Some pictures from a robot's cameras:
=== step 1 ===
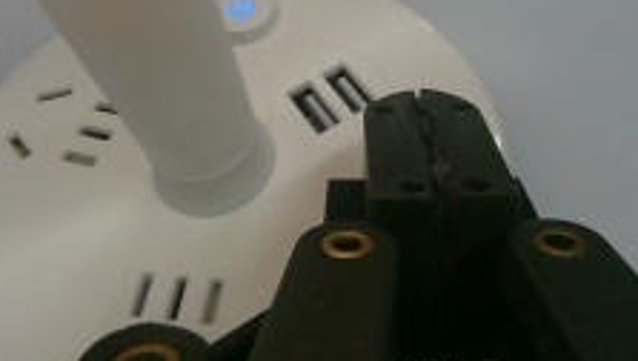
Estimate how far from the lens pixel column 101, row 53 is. 8.4 cm
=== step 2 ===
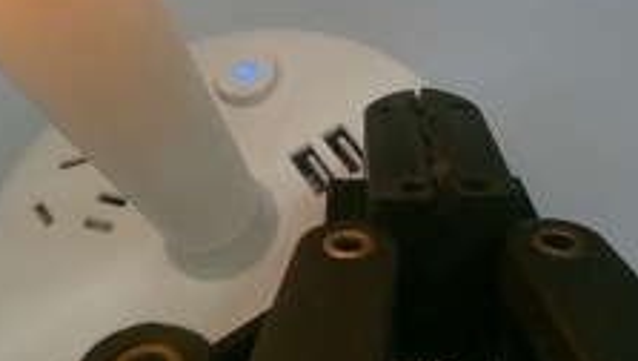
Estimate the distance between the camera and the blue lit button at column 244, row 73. 15.4 cm
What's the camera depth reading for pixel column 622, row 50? 17.4 cm
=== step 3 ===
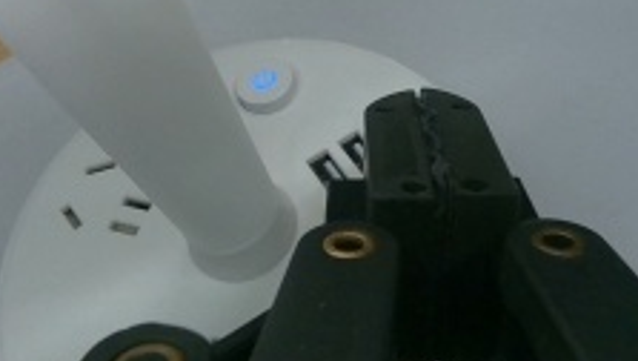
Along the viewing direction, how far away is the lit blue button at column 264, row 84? 15.9 cm
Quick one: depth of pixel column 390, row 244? 7.4 cm
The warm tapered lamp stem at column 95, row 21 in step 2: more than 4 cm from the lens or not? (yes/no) Yes
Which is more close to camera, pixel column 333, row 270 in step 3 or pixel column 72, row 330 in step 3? Pixel column 333, row 270 in step 3
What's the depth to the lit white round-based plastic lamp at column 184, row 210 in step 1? 12.0 cm
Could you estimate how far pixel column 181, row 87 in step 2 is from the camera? 9.0 cm
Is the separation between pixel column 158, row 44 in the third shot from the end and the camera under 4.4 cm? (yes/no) No
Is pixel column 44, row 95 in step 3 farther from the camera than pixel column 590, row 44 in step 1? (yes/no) Yes
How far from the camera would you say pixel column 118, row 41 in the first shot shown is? 8.2 cm
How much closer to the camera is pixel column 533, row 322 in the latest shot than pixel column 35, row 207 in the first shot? 5.8 cm
